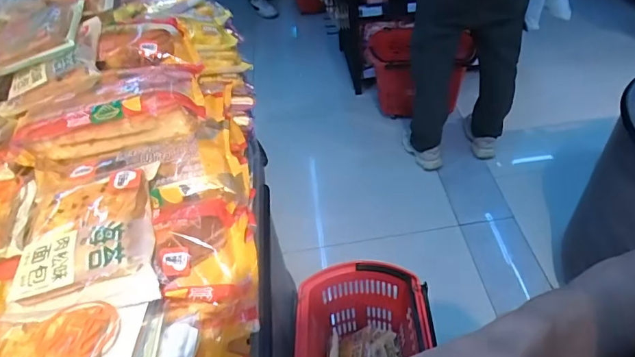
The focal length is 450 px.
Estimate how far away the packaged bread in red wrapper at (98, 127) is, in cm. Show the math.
Opposite edges: (17, 147), (200, 105)
Actual span ≈ 19.8 cm
Span in pixels = sqrt((200 - 17)^2 + (147 - 105)^2) = 188 px
Distance from the camera = focal length * actual span / span in pixels = 450 * 19.8 / 188 = 47.4 cm
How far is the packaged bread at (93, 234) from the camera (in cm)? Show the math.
Opposite edges: (6, 297), (161, 296)
Actual span ≈ 12.7 cm
Span in pixels = sqrt((161 - 6)^2 + (297 - 296)^2) = 155 px
Distance from the camera = focal length * actual span / span in pixels = 450 * 12.7 / 155 = 36.9 cm
